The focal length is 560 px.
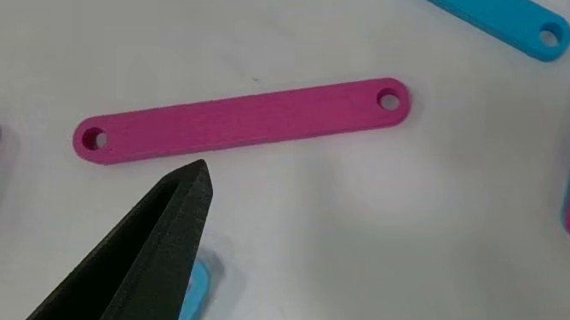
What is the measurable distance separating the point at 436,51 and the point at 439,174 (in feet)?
0.17

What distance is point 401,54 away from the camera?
222 millimetres

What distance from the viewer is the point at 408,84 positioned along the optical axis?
0.716ft

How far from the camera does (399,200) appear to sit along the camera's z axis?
0.21 meters

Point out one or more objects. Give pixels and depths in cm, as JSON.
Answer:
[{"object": "loose pink strip", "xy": [241, 120], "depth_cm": 21.7}]

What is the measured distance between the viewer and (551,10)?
0.682 feet

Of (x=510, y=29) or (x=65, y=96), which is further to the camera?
(x=65, y=96)

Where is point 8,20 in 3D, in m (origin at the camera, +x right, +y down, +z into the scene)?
(-0.109, -0.056, 0.249)

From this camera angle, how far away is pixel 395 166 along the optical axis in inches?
8.33

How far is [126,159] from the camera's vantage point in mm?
222

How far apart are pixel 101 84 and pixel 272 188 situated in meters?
0.08

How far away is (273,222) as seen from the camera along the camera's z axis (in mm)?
214

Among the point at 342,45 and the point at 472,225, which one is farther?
the point at 342,45

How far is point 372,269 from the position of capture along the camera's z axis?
20.4cm

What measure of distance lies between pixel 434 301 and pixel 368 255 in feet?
0.10

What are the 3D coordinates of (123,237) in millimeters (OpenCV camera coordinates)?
(-28, 14, 105)

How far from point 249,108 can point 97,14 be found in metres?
0.08
